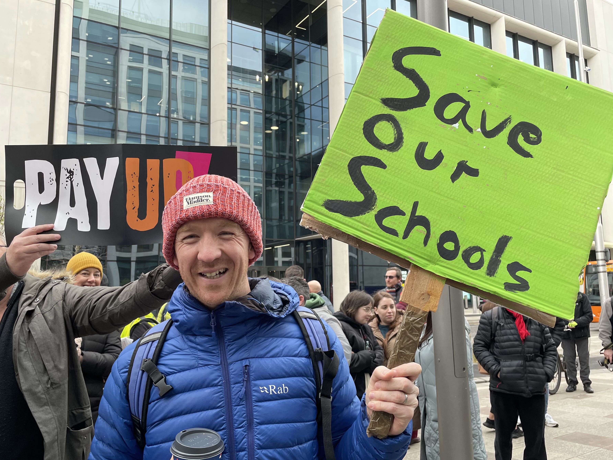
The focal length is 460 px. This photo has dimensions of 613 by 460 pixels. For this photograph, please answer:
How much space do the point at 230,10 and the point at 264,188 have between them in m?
8.75

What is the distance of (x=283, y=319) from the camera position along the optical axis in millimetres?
1663

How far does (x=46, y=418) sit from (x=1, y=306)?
639mm

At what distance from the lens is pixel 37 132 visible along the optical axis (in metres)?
15.9

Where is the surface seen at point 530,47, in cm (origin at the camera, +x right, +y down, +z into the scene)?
(1393, -1135, 2915)

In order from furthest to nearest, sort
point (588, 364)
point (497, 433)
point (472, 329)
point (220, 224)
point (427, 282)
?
point (472, 329)
point (588, 364)
point (497, 433)
point (220, 224)
point (427, 282)

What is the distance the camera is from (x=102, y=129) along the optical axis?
58.0ft

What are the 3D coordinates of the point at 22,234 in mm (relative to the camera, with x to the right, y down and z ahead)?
(-1303, 20, 2112)

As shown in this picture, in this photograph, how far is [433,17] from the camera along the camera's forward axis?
10.1 ft

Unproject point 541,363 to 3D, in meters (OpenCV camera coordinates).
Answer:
(2.32, 1.32, 4.64)

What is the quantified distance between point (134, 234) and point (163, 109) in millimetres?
17802

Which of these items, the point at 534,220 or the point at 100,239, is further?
the point at 100,239

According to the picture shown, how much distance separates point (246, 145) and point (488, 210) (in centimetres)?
2122

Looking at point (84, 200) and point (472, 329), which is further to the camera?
point (472, 329)

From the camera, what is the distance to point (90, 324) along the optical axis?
7.72ft

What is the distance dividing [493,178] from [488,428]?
6.37m

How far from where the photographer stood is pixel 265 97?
2281 cm

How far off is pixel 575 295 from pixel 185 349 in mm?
1201

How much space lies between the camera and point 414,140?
1419 millimetres

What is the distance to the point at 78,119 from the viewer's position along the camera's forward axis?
17303mm

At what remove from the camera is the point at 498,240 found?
1.38 m

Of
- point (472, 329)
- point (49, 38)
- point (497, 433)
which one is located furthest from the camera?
point (472, 329)

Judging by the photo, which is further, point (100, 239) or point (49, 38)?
point (49, 38)
